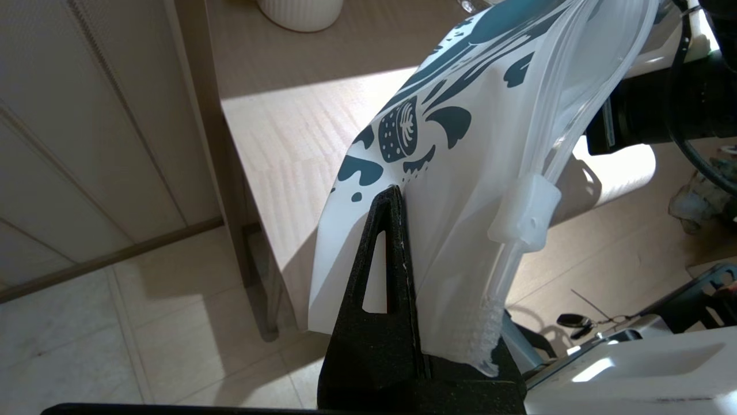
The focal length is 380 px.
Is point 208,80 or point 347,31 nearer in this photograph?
point 208,80

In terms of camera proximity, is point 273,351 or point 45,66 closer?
point 45,66

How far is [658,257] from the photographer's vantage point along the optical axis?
145.6 cm

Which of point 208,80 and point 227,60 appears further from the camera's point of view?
point 227,60

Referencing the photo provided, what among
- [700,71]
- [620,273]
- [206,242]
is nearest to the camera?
[700,71]

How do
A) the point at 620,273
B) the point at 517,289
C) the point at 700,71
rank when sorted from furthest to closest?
the point at 620,273 → the point at 517,289 → the point at 700,71

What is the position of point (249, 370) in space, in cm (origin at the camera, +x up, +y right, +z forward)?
(-40.5, -30.2, 96.4)

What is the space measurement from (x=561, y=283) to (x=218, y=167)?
1.269 m

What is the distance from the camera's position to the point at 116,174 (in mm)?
664

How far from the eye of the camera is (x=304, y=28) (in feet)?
1.246

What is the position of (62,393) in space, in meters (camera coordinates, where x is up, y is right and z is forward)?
(-0.416, -0.704, 0.861)

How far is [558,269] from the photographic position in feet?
4.340

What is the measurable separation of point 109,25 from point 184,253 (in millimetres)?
717

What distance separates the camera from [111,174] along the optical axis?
0.659 meters

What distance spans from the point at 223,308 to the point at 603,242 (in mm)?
1364

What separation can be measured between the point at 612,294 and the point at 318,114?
1.423 m

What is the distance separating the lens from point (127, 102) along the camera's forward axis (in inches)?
20.78

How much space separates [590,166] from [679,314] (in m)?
0.317

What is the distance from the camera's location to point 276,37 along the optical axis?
375 mm

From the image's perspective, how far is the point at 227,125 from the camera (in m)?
0.326

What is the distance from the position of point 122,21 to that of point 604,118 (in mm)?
500

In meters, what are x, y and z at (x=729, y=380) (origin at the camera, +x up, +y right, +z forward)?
(-0.118, 0.259, 0.263)

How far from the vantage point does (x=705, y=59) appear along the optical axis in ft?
0.771
